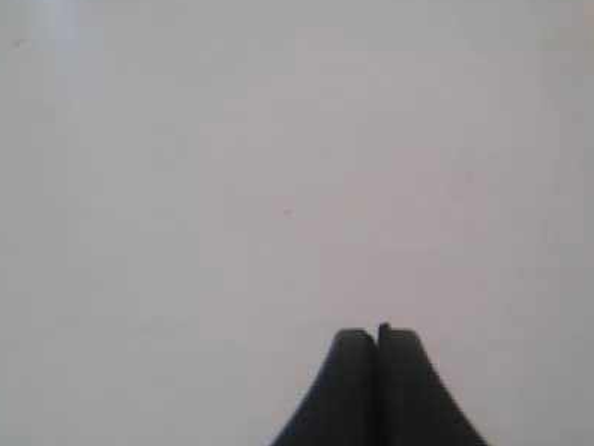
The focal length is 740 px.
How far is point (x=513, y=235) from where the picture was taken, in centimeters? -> ~29.5 centimeters.
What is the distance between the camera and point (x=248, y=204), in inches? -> ~12.7 inches.
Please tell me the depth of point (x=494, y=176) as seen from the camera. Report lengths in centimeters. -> ~32.1 centimeters.
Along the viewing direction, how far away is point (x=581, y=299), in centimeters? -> ~26.9 centimeters.
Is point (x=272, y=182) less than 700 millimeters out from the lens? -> Yep.
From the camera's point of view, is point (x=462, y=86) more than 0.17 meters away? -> Yep.
